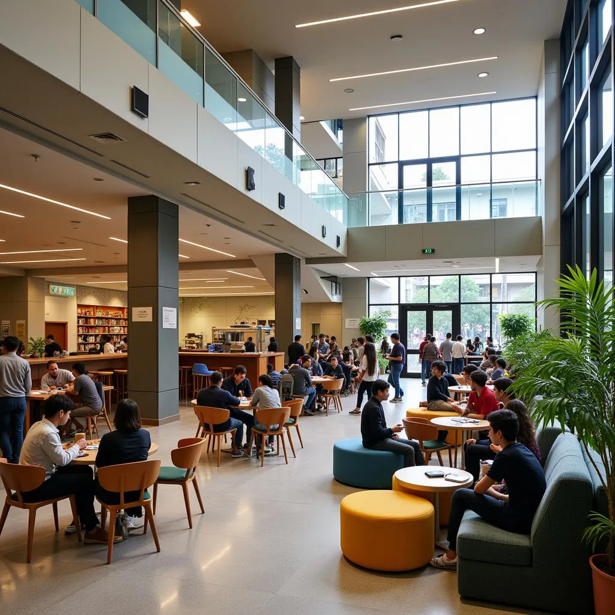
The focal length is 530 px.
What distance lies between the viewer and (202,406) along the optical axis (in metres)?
6.80

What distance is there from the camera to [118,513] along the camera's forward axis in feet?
14.3

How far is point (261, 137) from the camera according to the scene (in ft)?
30.1

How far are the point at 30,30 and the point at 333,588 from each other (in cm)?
482

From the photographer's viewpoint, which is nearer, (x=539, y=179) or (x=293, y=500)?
(x=293, y=500)

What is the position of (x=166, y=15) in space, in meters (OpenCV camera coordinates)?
(-1.72, -3.57, 6.49)

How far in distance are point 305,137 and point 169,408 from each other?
38.1 feet

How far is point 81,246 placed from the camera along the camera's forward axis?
43.0ft

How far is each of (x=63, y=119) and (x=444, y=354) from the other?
41.0 feet

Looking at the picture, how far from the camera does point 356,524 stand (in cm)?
390

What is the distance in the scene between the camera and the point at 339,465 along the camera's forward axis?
19.4 feet

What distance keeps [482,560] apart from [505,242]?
11623 millimetres

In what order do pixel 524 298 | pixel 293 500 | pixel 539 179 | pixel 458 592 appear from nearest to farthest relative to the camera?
pixel 458 592 < pixel 293 500 < pixel 539 179 < pixel 524 298

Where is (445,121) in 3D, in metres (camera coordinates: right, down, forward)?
(4.52, -6.07, 17.33)

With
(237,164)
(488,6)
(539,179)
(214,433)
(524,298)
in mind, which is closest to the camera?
(214,433)

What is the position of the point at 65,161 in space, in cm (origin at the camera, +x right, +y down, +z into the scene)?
(-306, -184, 669)

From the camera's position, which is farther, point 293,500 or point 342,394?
point 342,394

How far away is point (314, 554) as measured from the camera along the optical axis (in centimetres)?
408

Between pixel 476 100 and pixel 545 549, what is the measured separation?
47.9ft

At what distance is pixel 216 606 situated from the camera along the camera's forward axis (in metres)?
3.31

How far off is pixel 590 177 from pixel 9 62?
700 centimetres

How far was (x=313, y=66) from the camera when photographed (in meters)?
12.4

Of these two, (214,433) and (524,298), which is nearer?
(214,433)
